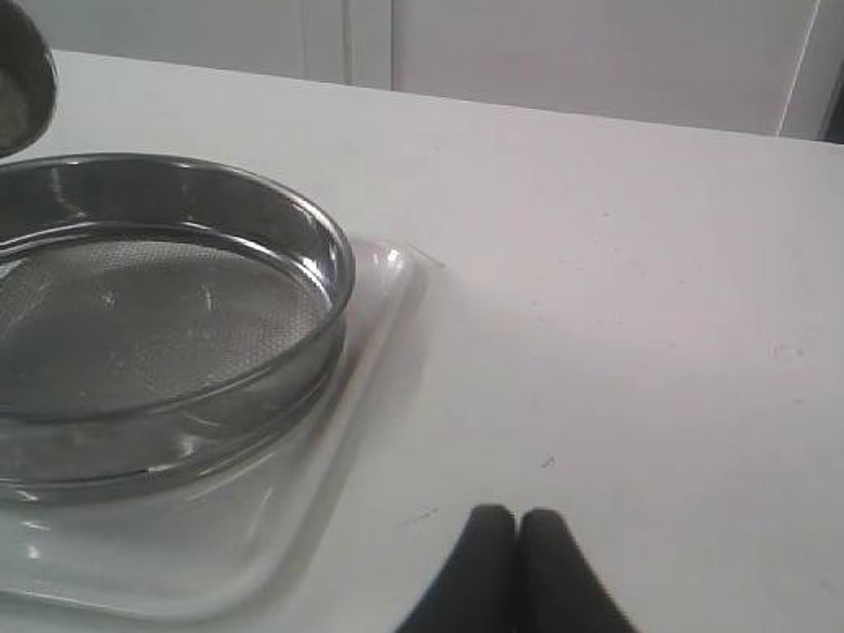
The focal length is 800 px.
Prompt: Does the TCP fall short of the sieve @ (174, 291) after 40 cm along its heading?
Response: Nope

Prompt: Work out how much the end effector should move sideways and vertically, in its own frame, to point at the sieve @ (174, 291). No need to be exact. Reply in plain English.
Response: Move 17 cm to the left and 4 cm down.

